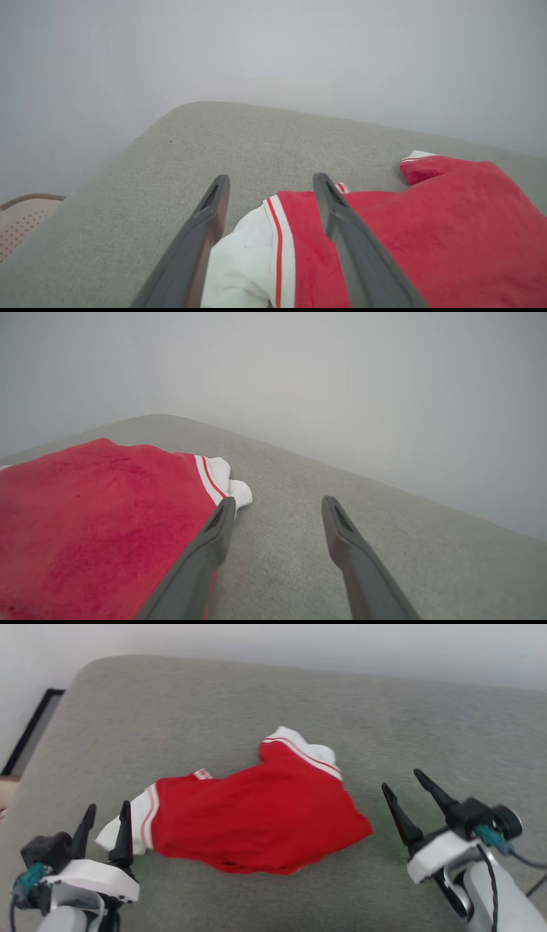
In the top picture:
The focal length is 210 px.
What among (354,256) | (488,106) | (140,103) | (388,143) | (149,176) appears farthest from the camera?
(140,103)

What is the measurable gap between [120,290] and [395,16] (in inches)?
24.71

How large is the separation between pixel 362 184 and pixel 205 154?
223 mm

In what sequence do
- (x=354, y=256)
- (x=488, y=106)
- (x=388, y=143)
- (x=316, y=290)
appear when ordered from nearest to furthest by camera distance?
(x=354, y=256), (x=316, y=290), (x=388, y=143), (x=488, y=106)

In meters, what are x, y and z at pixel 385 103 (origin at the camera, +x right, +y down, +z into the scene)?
(0.304, -0.120, 0.557)

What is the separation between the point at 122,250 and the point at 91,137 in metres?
0.629

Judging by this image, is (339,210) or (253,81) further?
(253,81)

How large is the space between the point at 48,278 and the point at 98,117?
0.621m

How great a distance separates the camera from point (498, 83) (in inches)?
19.04

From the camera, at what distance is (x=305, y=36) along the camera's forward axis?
0.491 meters

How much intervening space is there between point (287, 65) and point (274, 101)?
105 millimetres

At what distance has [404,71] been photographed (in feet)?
1.651

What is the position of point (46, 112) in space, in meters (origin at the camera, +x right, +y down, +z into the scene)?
(-0.574, -0.092, 0.510)

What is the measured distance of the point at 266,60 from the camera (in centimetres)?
53.8

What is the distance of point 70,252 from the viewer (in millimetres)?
199

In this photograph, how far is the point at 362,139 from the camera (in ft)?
1.186

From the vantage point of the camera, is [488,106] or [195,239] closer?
[195,239]

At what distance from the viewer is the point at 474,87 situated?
0.499 meters

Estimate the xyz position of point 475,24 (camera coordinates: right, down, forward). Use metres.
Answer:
(0.437, -0.266, 0.424)

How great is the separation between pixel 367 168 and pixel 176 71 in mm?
559

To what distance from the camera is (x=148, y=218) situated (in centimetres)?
22.6

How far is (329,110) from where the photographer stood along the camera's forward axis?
59.0 centimetres

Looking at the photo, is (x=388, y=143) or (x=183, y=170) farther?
(x=388, y=143)
